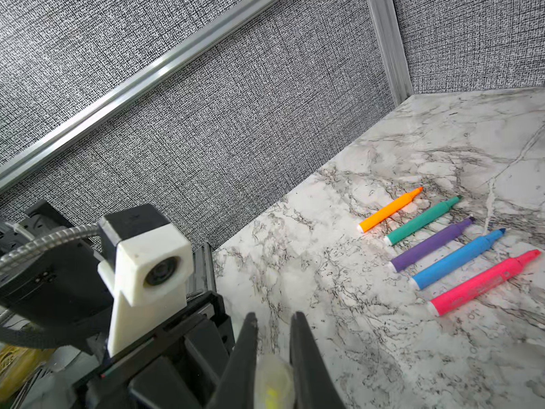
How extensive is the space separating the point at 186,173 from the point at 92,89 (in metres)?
0.243

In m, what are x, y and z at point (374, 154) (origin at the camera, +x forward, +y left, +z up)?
(0.525, -0.239, 0.110)

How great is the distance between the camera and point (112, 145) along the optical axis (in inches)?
20.49

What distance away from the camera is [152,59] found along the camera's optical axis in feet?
1.619

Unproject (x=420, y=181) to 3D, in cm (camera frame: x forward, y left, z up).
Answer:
(39.0, -25.8, 3.7)

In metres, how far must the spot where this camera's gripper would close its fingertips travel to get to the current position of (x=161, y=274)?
0.069

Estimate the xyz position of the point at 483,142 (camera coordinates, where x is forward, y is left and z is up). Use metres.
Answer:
(0.375, -0.358, 0.097)

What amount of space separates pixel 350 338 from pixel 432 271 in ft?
0.399

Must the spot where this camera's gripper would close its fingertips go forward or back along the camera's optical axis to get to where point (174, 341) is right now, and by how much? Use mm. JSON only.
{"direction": "forward", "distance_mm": 52}

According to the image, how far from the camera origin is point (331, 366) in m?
0.265

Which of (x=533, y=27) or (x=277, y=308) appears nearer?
(x=277, y=308)

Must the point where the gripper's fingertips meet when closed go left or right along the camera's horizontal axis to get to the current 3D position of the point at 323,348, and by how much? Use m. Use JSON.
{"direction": "right", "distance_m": 0.059}

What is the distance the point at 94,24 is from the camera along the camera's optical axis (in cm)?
44.8

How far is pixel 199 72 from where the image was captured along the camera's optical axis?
0.527 meters

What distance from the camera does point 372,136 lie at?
0.591m

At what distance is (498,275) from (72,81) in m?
0.741

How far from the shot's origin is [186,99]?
0.536m

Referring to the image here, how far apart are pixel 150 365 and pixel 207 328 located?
0.117ft

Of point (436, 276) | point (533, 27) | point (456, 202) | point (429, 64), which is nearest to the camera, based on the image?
point (436, 276)

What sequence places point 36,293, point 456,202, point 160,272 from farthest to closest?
point 456,202
point 36,293
point 160,272

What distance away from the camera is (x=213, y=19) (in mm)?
503

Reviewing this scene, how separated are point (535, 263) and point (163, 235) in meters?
0.346

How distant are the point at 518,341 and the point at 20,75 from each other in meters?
0.812

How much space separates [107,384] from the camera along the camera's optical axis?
0.128 m

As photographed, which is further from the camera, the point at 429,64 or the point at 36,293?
the point at 429,64

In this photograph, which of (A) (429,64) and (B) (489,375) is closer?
(B) (489,375)

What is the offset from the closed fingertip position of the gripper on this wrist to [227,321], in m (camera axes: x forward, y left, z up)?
(0.102, 0.042, -0.045)
